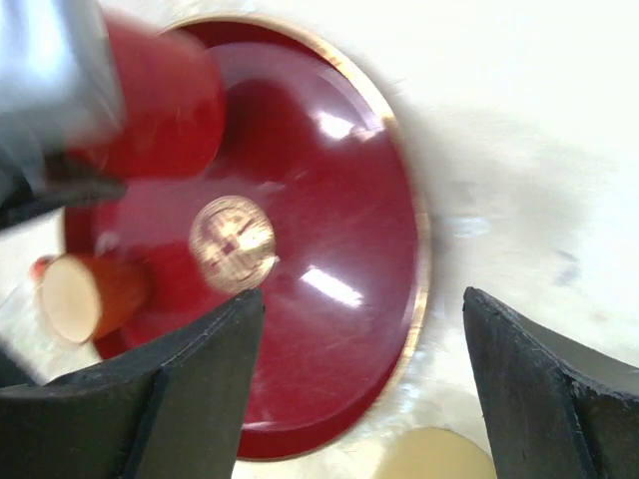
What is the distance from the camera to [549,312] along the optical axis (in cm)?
22.8

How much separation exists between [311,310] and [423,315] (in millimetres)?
77

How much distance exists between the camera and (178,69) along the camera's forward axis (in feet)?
0.762

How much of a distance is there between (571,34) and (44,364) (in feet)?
1.672

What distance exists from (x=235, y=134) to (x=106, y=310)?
0.503 feet

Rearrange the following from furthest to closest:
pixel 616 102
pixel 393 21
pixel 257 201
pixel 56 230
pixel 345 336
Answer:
pixel 56 230, pixel 257 201, pixel 345 336, pixel 393 21, pixel 616 102

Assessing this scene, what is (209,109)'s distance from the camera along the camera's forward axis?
0.248 m

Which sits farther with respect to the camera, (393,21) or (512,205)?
(393,21)

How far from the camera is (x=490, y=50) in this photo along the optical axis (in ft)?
0.755

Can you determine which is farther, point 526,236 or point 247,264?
point 247,264

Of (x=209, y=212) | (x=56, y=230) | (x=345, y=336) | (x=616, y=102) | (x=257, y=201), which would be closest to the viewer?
(x=616, y=102)

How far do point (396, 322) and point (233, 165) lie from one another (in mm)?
158

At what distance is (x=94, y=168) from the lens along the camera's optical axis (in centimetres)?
21.3

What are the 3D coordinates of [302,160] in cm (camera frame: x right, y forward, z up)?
(-1.1, 28.9, 5.2)

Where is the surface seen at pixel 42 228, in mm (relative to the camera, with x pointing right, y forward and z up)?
(-251, 421, 10)

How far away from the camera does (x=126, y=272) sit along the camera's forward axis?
0.345m

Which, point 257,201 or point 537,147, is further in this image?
point 257,201

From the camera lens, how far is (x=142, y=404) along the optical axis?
0.241 feet

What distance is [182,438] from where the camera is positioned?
8.4cm

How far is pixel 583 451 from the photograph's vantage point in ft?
0.203

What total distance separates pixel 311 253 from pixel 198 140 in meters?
0.099

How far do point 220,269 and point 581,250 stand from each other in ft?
0.786

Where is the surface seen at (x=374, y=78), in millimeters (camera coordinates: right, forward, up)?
(34, 263, 98)
